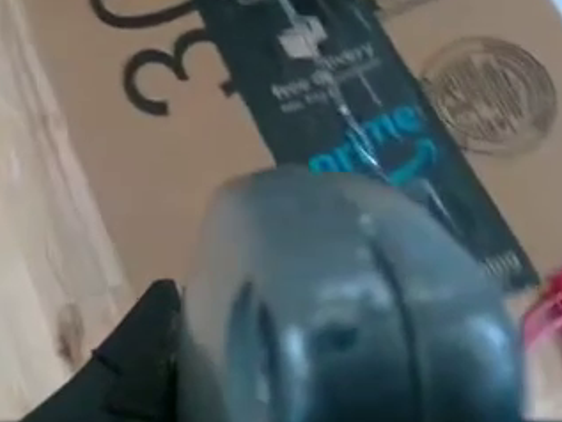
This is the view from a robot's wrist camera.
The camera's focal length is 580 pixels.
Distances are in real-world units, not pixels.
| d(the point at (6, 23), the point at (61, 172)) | 10.2 centimetres |
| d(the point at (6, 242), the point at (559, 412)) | 30.3 centimetres |
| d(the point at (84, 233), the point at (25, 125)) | 7.3 centimetres |
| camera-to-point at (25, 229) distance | 29.5 centimetres |
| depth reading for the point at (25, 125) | 31.0 centimetres |
